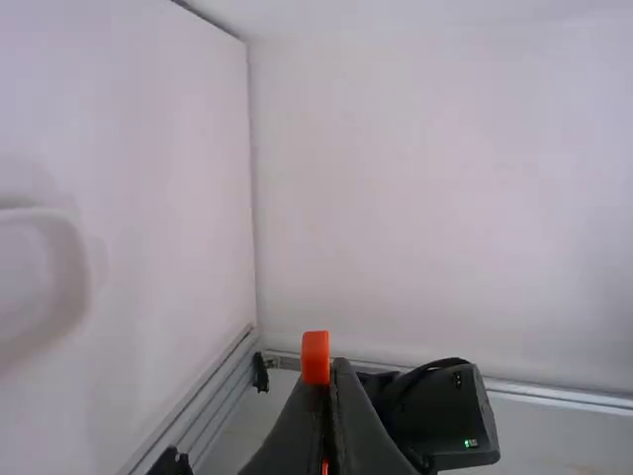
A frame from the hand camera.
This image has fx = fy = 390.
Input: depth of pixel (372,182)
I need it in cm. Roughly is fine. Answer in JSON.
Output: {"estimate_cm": 91}
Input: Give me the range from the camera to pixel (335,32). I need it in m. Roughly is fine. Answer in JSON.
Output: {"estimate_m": 0.83}
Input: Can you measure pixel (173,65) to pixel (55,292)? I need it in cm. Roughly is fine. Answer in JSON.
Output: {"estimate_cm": 39}
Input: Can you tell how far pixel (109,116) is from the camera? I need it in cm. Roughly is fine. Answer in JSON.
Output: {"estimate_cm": 49}
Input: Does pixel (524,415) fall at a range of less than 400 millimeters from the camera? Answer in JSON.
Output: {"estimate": false}
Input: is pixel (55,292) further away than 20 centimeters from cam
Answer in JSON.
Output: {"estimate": true}
